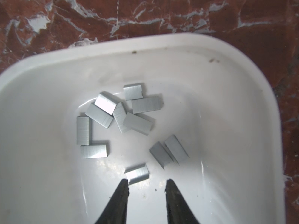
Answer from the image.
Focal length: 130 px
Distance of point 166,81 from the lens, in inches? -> 4.9 inches.
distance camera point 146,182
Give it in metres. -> 0.133 metres.
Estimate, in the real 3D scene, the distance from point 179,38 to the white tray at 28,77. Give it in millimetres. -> 82 millimetres.
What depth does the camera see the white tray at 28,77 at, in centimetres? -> 6.7 centimetres.
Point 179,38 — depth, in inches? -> 2.4 inches.
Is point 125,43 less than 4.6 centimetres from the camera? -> No.
